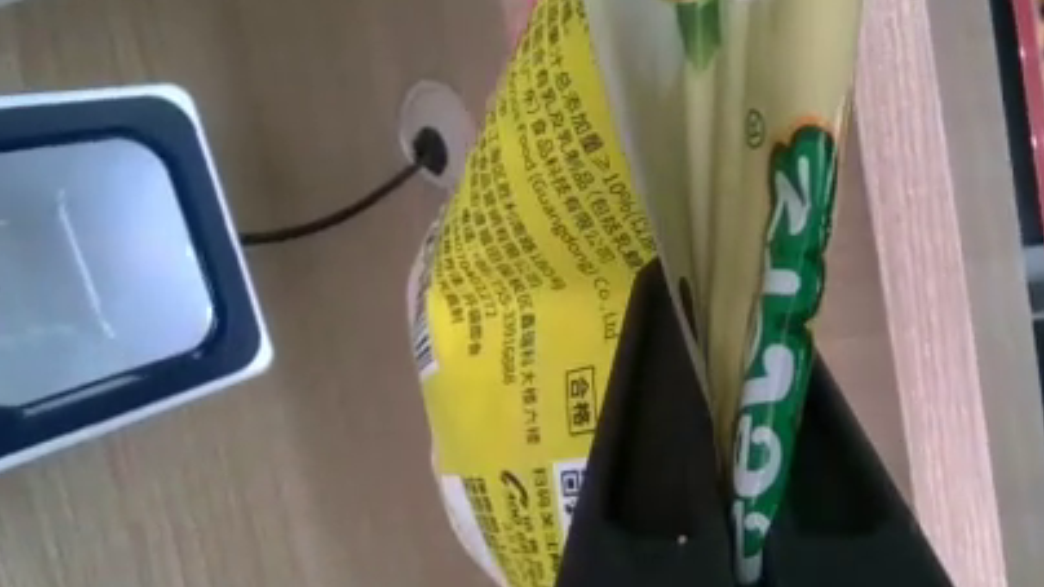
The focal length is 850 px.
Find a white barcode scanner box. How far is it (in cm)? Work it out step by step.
Position in the image: (29, 301)
Opposite edges: (12, 96), (39, 455)
Size in the image = √((39 − 12)² + (455 − 96)²) = 360 px
Physical size ≈ 9.2 cm
Depth = focal length × physical size ÷ size in the image = 850 × 9.2 ÷ 360 = 21.7 cm
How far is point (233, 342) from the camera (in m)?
0.26
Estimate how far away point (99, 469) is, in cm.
28.1
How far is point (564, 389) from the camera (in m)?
0.13
